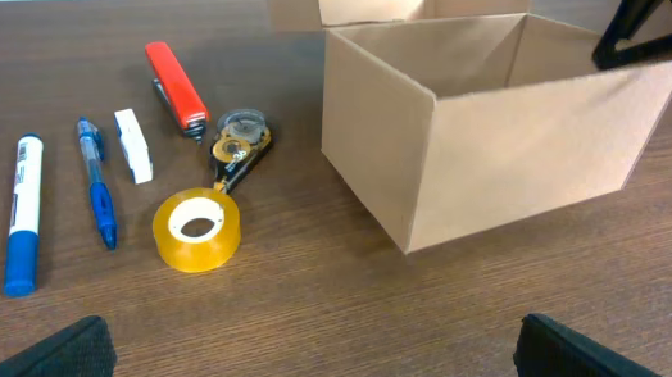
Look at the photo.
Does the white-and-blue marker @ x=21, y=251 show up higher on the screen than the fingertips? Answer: Yes
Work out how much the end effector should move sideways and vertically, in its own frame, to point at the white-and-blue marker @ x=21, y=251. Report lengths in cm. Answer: Left 17.4 cm, then down 6.7 cm
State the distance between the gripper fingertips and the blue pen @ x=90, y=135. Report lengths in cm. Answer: About 29.8 cm
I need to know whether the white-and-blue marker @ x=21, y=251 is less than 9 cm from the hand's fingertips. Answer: No
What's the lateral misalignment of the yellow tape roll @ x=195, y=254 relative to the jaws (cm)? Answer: Left 7.4 cm
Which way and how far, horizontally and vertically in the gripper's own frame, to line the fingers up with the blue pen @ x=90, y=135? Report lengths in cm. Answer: Left 17.8 cm, then down 3.1 cm
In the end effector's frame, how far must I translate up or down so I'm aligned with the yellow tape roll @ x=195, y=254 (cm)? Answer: Down 7.3 cm
